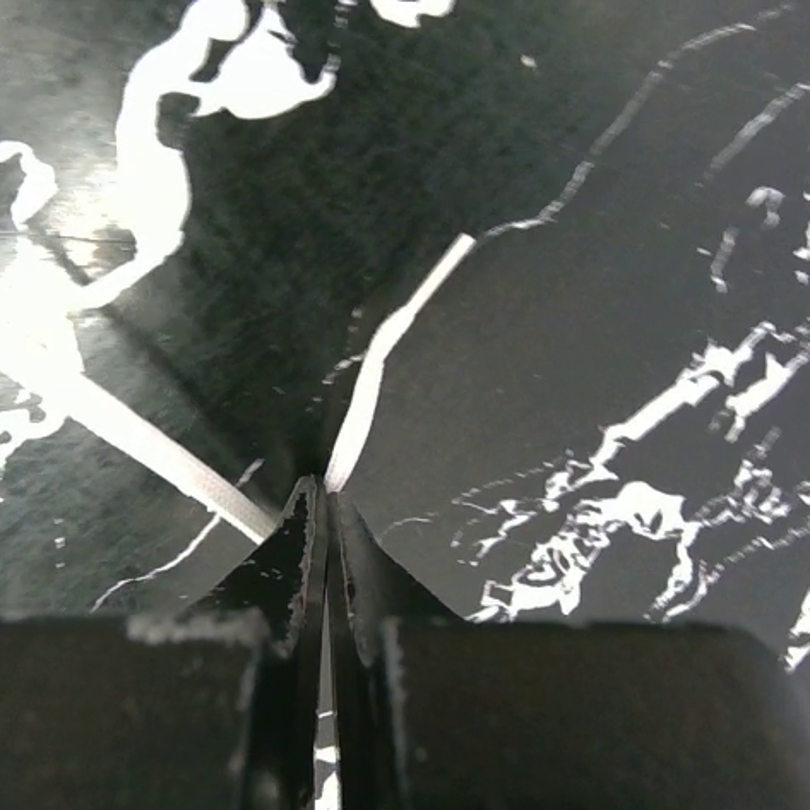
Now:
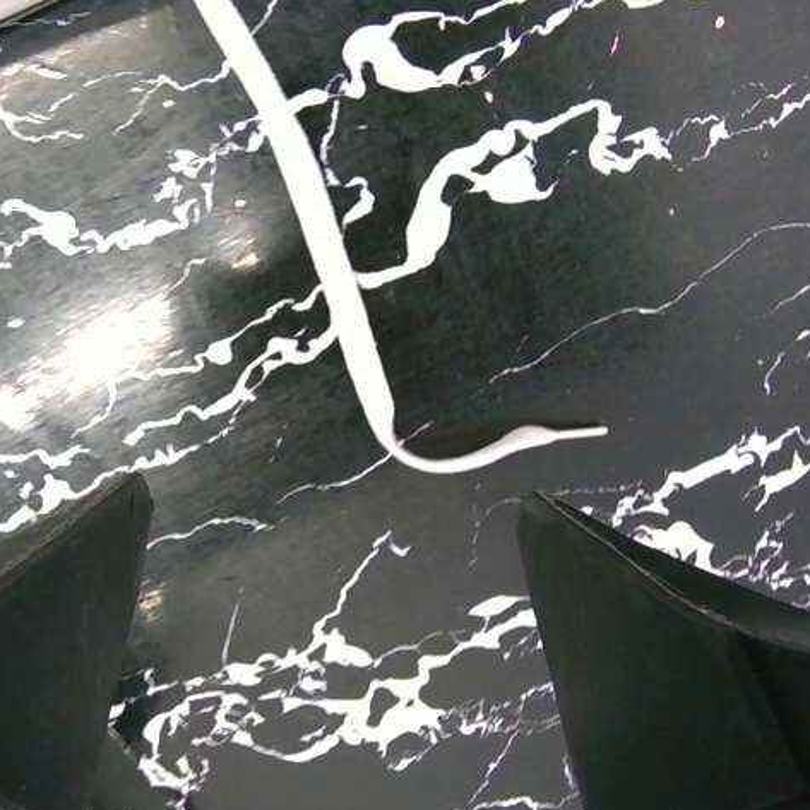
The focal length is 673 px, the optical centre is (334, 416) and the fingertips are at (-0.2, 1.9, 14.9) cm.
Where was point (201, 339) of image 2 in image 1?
out of view
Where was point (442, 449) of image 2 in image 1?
[288, 487]
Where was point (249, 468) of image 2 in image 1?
[33, 583]
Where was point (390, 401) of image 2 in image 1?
[182, 452]
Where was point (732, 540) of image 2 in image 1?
[704, 485]
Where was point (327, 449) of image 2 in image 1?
[130, 531]
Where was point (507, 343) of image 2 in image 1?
[331, 327]
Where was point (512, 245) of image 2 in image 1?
[295, 182]
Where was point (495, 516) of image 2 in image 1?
[388, 544]
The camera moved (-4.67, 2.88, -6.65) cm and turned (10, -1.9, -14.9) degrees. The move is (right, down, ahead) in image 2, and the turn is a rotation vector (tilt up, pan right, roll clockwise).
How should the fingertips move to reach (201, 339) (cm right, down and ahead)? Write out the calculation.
Same point in image 1: out of view, so can't triangulate
Estimated depth ~ 19.9 cm
Right of the camera = (x - centre x) * depth / focal length = (201 - 334) * 19.9 / 673 = -3.9 cm
Down from the camera = (y - centre y) * depth / focal length = (339 - 416) * 19.9 / 673 = -2.3 cm
Offset = (right, down, depth) - fingertips = (-3.9, -2.3, 19.9) - (-0.2, 1.9, 14.9) = (-3.7, -4.2, 5.0) cm
Between the fingers? no
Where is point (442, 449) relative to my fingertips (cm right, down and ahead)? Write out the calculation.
Same point in image 1: (288, 487)
Lens distortion: small
Without the rotation = (288, 487) rotated by (-10, 1.9, 14.9) degrees = (276, 596)
Disparity in x = 276 - 442 = -166 px
Pixels from centre = 276 - 334 = -58 px
Depth = (focal length * move right - pixels from centre * move ahead) / disparity = (673 * (-4.67) - (-58) * (-6.65)) / (-166) = (-3142.91 - 385.7) / (-166) = -3528.61 / (-166) = 21.3 cm
Right of the camera = (x - centre x) * depth / focal length = (442 - 334) * 21.3 / 673 = 3.4 cm
Down from the camera = (y - centre y) * depth / focal length = (449 - 416) * 21.3 / 673 = 1.0 cm
Offset = (right, down, depth) - fingertips = (3.4, 1.0, 21.3) - (-0.2, 1.9, 14.9) = (3.6, -0.9, 6.4) cm
Between the fingers? no
